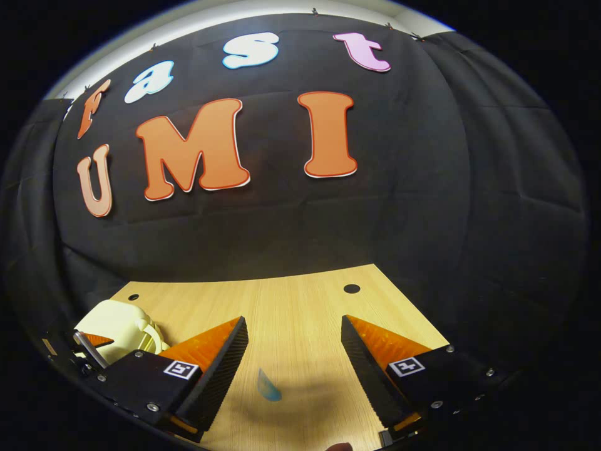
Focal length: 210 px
Compared with the black cloth wall at (294, 238), is the surface at (321, 326) closer to the camera?
a: Yes b: No
Answer: a
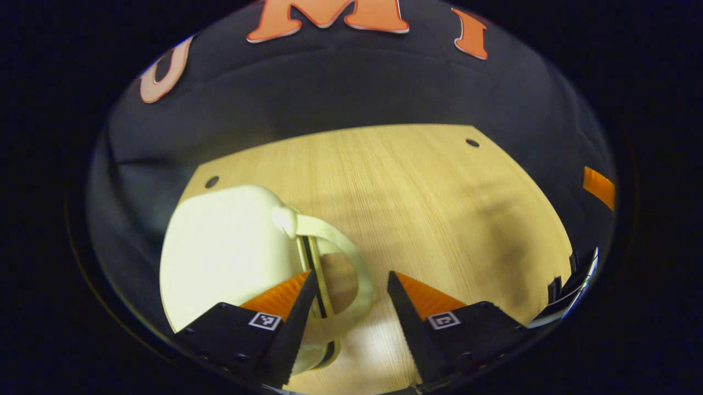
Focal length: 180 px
Compared with the surface at (494, 221), is the surface at (388, 299) closer to the camera?
a: Yes b: No
Answer: a
